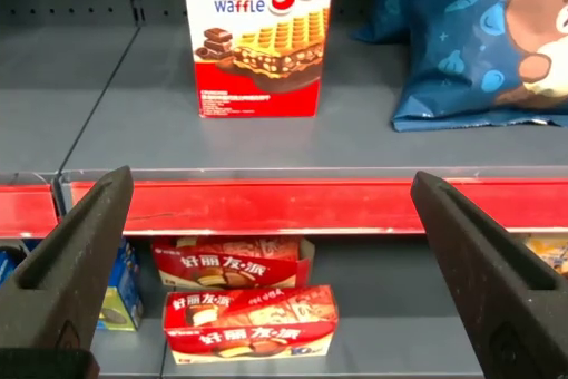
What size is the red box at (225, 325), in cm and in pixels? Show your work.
Actual size ≈ 23.9 cm
Opposite edges: (165, 328), (336, 321)
Size in pixels = √((336 - 165)² + (328 - 321)²) = 171 px
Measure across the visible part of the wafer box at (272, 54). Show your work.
Actual size ≈ 10.4 cm
Opposite edges: (193, 54), (324, 54)
Size in pixels = 324 - 193 = 131 px
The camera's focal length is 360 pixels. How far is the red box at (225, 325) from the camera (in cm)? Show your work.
Distance from the camera = focal length · actual size / size in pixels = 360 · 23.9 / 171 = 50.3 cm
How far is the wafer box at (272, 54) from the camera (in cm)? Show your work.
Distance from the camera = focal length · actual size / size in pixels = 360 · 10.4 / 131 = 28.6 cm
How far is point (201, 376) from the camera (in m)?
0.553
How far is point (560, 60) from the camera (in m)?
0.254
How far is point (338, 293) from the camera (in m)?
0.660
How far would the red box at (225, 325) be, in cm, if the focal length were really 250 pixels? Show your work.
Distance from the camera = focal length · actual size / size in pixels = 250 · 23.9 / 171 = 34.9 cm
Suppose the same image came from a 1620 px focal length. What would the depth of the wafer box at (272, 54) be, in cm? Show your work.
Distance from the camera = focal length · actual size / size in pixels = 1620 · 10.4 / 131 = 128.6 cm
